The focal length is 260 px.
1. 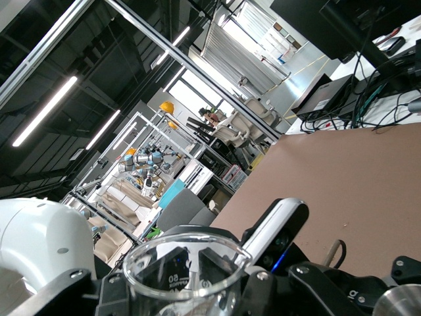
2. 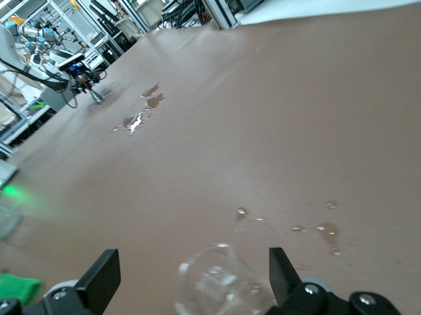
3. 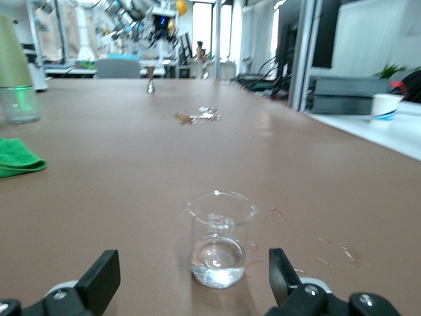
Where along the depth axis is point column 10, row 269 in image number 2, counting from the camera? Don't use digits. forty-nine centimetres
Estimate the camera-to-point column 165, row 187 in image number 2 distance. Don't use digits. thirty-seven centimetres
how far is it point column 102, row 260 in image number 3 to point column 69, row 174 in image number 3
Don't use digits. twenty-eight centimetres
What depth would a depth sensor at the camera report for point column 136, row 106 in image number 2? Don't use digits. seventy-two centimetres
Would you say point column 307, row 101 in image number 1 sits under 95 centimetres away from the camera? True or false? false
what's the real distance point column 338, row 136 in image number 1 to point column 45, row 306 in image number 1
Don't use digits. eighty-nine centimetres
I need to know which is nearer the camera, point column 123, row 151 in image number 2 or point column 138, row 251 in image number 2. point column 138, row 251 in image number 2
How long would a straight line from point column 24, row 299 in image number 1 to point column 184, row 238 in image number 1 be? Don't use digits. thirty centimetres
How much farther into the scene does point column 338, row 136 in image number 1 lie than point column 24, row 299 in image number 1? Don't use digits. fifty-three centimetres
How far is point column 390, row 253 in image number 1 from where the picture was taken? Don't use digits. forty-three centimetres
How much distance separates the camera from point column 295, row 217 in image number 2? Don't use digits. twenty-three centimetres
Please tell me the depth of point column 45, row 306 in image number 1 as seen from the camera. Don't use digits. nine centimetres
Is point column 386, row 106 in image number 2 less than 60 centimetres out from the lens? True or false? true
